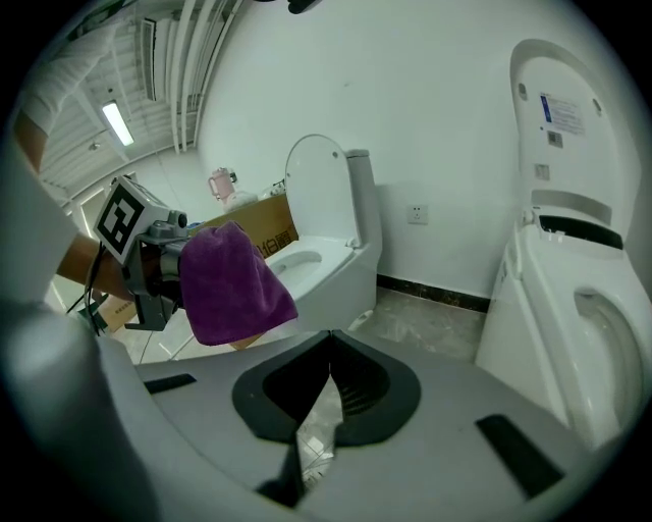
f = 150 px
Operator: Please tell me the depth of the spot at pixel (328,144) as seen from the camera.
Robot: ~42.0 centimetres
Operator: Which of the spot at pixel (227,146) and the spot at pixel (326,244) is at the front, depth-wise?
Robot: the spot at pixel (326,244)
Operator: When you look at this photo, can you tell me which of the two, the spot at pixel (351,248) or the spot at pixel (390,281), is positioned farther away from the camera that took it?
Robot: the spot at pixel (390,281)
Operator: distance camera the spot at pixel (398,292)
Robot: ~82.1 centimetres
